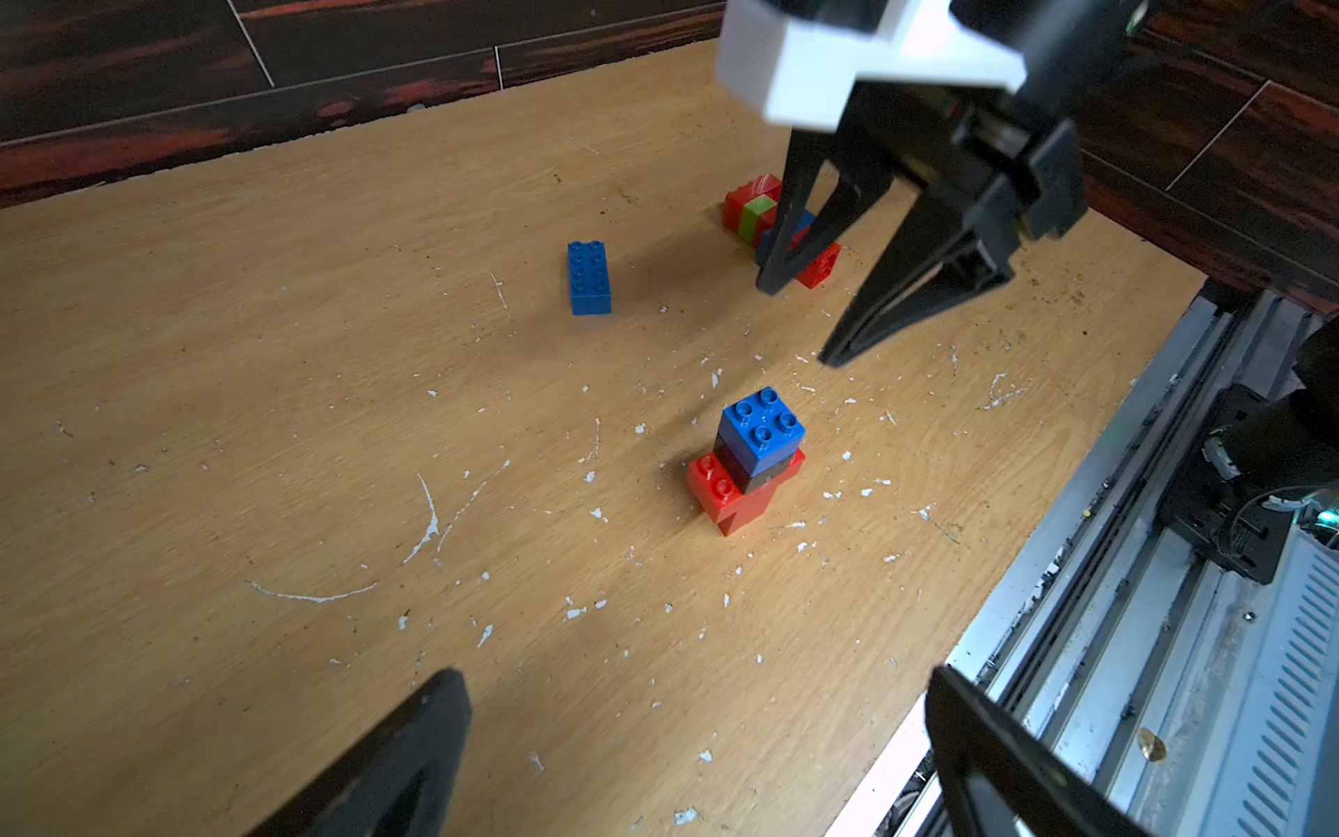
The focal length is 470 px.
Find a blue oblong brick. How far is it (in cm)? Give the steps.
Pixel: (589, 279)
Edges: (585, 242), (592, 315)
Size in pixels = sqrt((592 - 585)^2 + (315 - 242)^2) = 73 px
Physical size ≈ 6.5 cm
Distance = focal length * physical size / size in pixels = 470 * 6.5 / 73 = 41.8 cm
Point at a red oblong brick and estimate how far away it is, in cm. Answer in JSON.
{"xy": [723, 499], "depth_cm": 25.7}
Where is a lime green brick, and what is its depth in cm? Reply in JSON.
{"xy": [754, 213], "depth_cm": 44.2}
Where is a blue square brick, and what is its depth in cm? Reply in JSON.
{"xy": [761, 426], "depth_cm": 23.4}
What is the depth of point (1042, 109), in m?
0.156
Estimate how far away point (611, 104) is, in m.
0.577
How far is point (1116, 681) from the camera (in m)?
0.287
